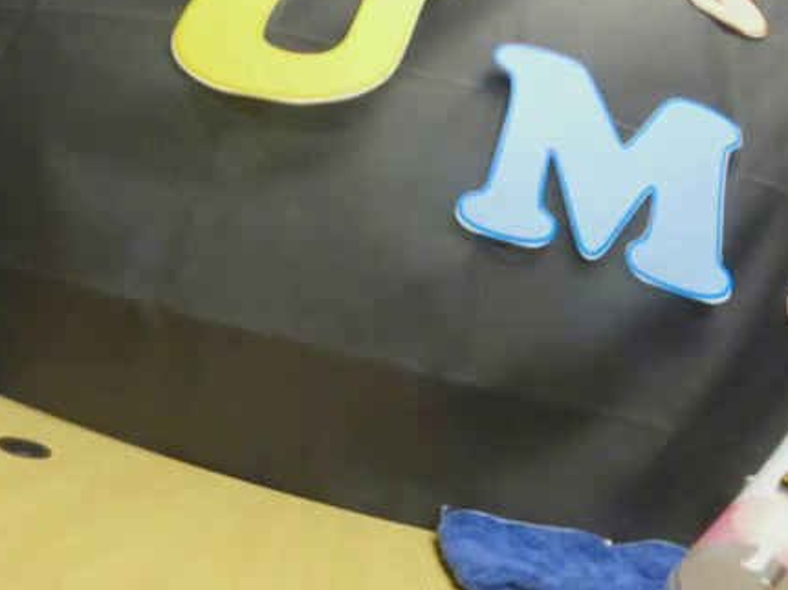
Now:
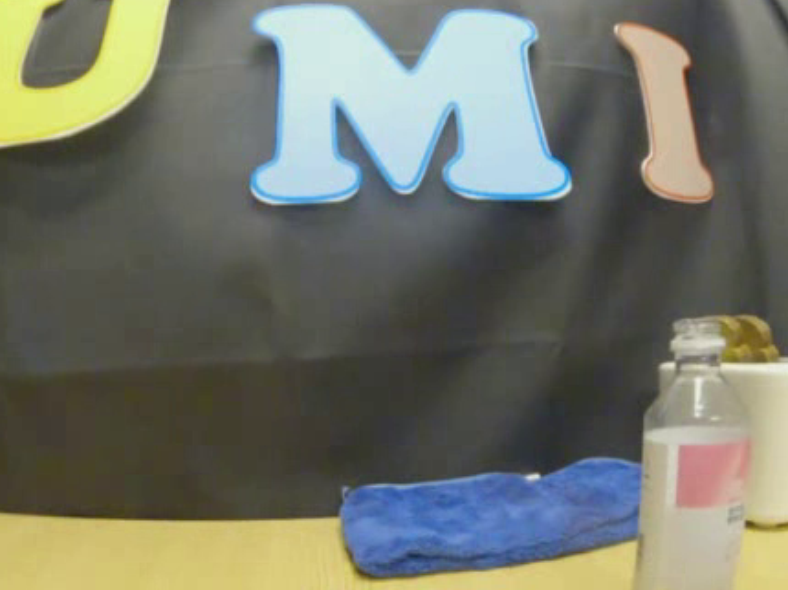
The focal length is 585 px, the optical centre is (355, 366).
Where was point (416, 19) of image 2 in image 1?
[640, 94]
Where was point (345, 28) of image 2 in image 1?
[575, 83]
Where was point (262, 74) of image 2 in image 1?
[490, 103]
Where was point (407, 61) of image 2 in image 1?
[623, 133]
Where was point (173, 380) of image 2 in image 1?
[325, 363]
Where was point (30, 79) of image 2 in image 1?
[271, 37]
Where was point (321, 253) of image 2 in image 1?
[498, 289]
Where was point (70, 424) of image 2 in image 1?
[210, 375]
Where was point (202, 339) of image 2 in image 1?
[366, 335]
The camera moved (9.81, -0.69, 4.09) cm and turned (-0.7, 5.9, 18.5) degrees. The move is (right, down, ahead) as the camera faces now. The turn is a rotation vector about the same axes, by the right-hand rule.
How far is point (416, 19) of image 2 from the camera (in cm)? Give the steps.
Match in image 1: (640, 94)
Lens distortion: too large to triangulate
Depth ≈ 68.9 cm
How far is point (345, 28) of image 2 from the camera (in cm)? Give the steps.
Match in image 1: (575, 83)
Lens distortion: too large to triangulate
Depth ≈ 67.0 cm
